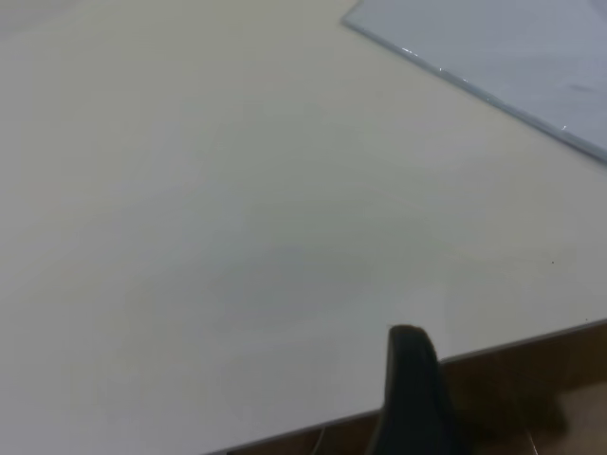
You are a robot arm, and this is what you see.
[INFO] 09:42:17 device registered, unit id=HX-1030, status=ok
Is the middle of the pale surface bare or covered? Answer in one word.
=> Bare
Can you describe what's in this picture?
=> A mostly bare, pale surface is seen from above, with a flat grey piece at the top right, a black finger-like part at the bottom and a dark brown area beyond the surface's lower edge.
Let me know the depth of the point at (517, 239). Measure in inches. Answer in a sentence.
=> The depth of the point at (517, 239) is 19.8 inches.
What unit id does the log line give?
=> The unit id is HX-1030.
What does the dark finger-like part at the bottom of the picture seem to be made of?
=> It seems to be made of black plastic or rubber.
Which has the larger distance to the camera, the point at (513, 29) or the point at (541, 308)? Answer in a sentence.
=> Seen from the camera, of the point at (513, 29) and the point at (541, 308) the further one is the point at (513, 29).
From the camera's point of view, which is nearer: the point at (409, 213) or the point at (356, 62)? Answer in a sentence.
=> Measured from the camera, the closer of the point at (409, 213) and the point at (356, 62) is the point at (409, 213).
For the spot at (512, 47) and the point at (228, 426), whose distance to the camera is larger? Answer in a sentence.
=> Of the spot at (512, 47) and the point at (228, 426), the one with the larger depth is the spot at (512, 47).
